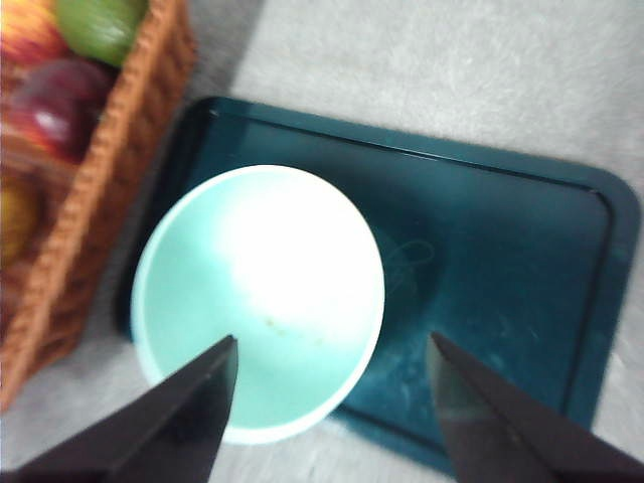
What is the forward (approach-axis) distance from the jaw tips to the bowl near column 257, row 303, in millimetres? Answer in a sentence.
The remaining forward travel before the fingers are even with the bowl near column 257, row 303 is 125 millimetres.

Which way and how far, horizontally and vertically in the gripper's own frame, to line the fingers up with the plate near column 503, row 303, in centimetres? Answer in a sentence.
Aligning the claw with the plate near column 503, row 303 in the tool frame takes 8.5 centimetres right and 3.9 centimetres down.

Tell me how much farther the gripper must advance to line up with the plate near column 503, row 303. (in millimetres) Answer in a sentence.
Only counting the approach direction, the plate near column 503, row 303 is forward of the fingertip plane by 95 millimetres.

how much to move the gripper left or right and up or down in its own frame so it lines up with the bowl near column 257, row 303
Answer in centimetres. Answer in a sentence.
The in-plane displacement from the gripper axis to the bowl near column 257, row 303 amounts to 4.3 centimetres left and 5.6 centimetres down.

